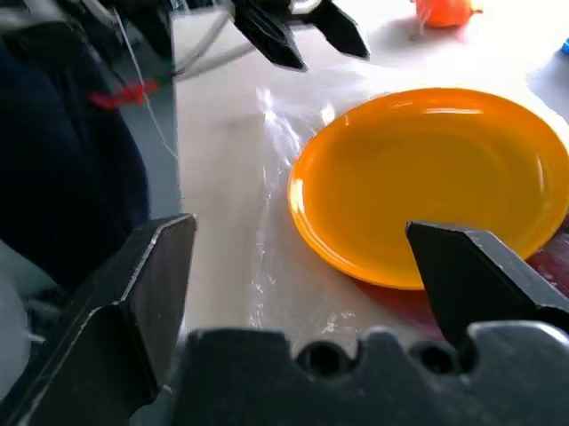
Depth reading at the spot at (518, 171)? Looks like 25.8 cm.
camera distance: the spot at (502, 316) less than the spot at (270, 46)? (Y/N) Y
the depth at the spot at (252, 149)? Close to 37.5 cm.
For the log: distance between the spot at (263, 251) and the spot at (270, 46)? Looks like 17.2 cm.
